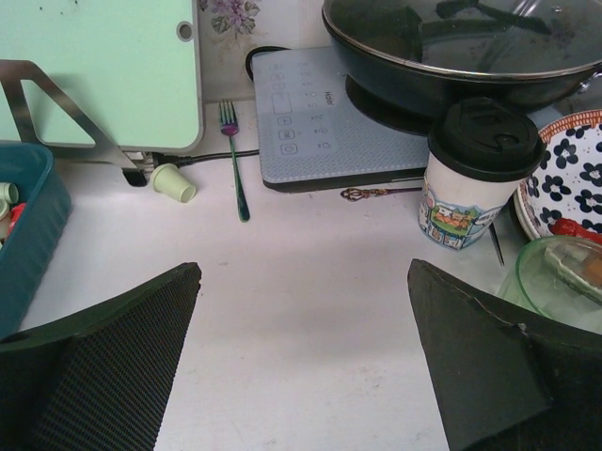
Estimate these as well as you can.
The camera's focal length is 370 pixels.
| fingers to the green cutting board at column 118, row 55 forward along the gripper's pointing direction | 0.288 meters |
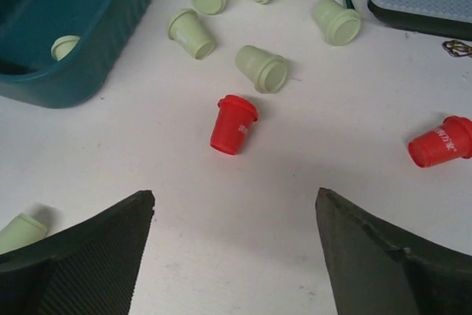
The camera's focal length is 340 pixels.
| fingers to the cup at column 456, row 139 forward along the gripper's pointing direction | 0.096 meters |
